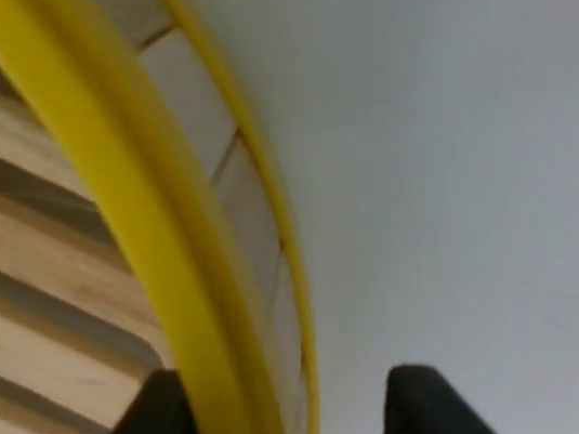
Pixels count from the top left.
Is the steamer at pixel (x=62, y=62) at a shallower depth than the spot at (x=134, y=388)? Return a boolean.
True

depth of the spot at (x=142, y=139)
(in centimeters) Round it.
About 9 centimeters.

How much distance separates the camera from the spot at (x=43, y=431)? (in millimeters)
The depth is 142 millimeters.

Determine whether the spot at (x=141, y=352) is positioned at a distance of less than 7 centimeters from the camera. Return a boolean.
False

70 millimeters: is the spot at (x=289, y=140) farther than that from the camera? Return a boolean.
True

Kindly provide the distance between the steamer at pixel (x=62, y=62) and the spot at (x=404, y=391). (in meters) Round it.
Straight line: 0.05 meters.

